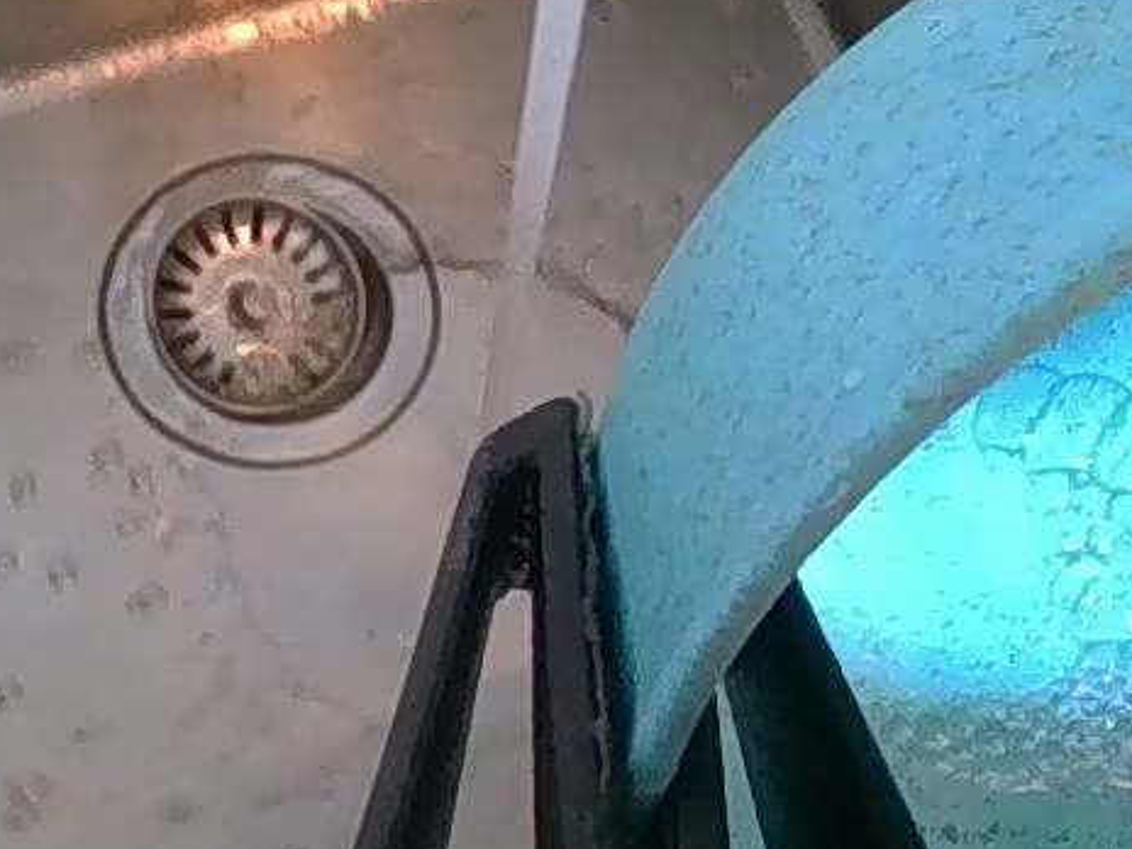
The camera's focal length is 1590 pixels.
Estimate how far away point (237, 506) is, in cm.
53.0
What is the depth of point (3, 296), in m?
0.54
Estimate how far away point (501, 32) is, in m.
0.58
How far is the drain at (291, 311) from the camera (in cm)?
54.6
